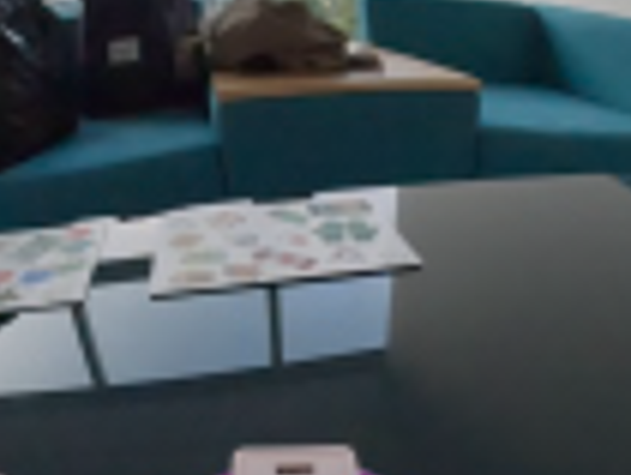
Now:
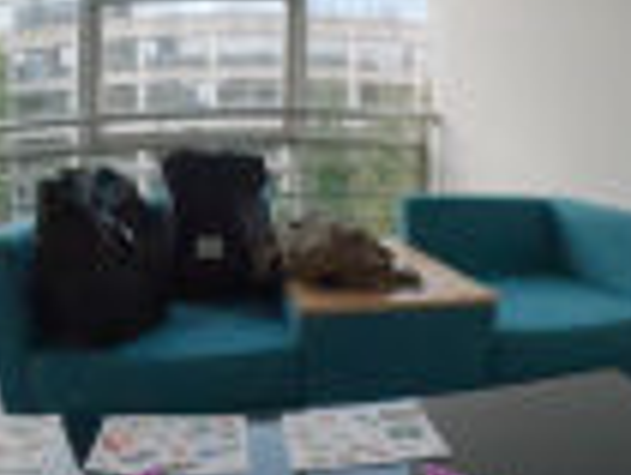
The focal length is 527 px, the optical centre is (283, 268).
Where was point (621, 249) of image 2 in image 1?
[625, 59]
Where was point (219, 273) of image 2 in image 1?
[136, 78]
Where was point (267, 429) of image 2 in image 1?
[133, 235]
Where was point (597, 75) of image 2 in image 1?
out of view
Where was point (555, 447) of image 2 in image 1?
[590, 262]
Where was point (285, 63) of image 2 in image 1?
out of view
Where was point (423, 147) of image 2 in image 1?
out of view
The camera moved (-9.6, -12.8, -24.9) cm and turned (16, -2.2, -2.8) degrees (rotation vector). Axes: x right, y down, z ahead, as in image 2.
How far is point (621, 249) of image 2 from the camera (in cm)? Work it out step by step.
In image 1: (625, 59)
Lens distortion: too large to triangulate
Estimated depth ≈ 138.9 cm
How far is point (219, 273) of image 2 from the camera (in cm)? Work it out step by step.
In image 1: (136, 78)
Lens distortion: too large to triangulate
Estimated depth ≈ 143.8 cm
